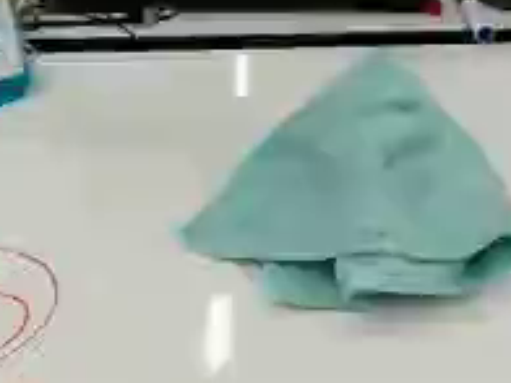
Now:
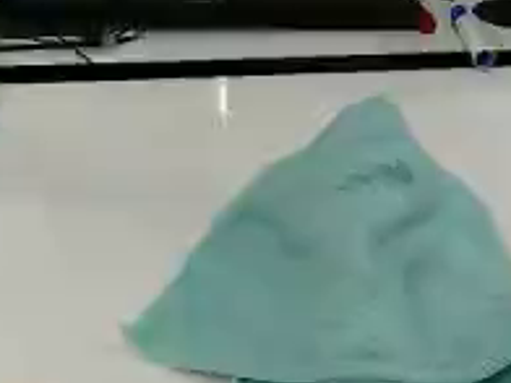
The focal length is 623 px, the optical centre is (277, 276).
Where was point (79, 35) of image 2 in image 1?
[124, 12]
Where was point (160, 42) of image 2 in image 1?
[195, 20]
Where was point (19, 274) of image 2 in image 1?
[84, 192]
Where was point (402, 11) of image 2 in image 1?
out of view
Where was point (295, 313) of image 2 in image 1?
[318, 211]
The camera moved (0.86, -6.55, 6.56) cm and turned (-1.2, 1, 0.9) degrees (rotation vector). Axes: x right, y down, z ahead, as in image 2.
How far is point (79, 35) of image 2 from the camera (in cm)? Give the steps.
Same point in image 1: (124, 12)
Lens distortion: small
With the camera's turn undone = (124, 12) rotated by (1.2, -1, -0.9) degrees = (107, -2)
Parallax in y = -2 - 35 = -37 px
Pixels from centre = -2 - 276 = -278 px
Depth = (focal length · move down - pixels from centre · move ahead) / parallax = (623 · (-6.55) - (-278) · 6.56) / (-37) = (-4080.65 - (-1823.68)) / (-37) = -2256.97 / (-37) = 61.0 cm
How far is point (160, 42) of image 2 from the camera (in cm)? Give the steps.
Same point in image 1: (195, 20)
Lens distortion: small
With the camera's turn undone = (195, 20) rotated by (1.2, -1, -0.9) degrees = (179, 5)
Parallax in y = 5 - 42 = -37 px
Pixels from centre = 5 - 276 = -271 px
Depth = (focal length · move down - pixels from centre · move ahead) / parallax = (623 · (-6.55) - (-271) · 6.56) / (-37) = (-4080.65 - (-1777.76)) / (-37) = -2302.89 / (-37) = 62.2 cm
